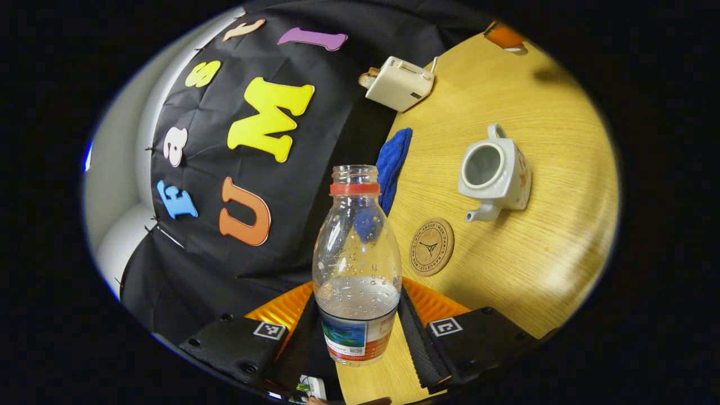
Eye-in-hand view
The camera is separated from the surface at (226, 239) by 0.646 m.
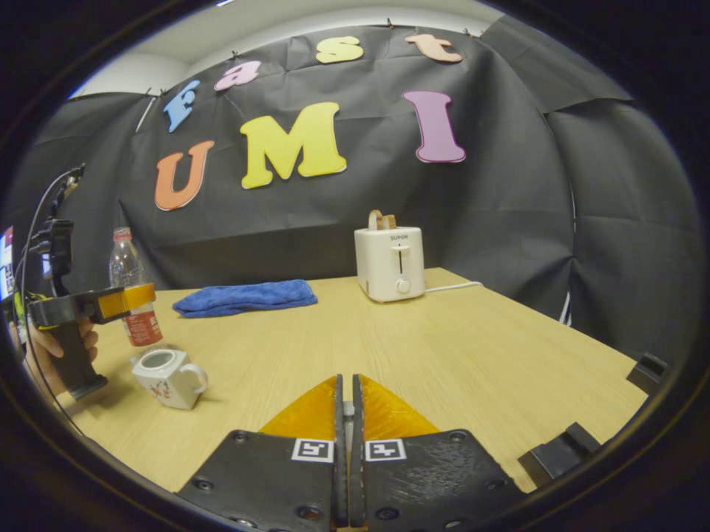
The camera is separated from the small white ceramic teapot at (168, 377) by 0.142 m.
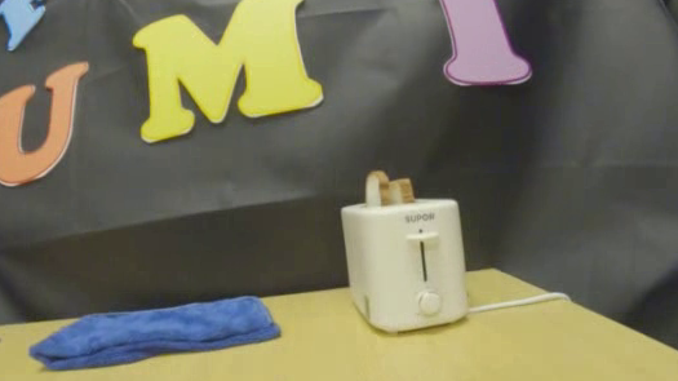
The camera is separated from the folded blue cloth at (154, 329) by 0.465 m.
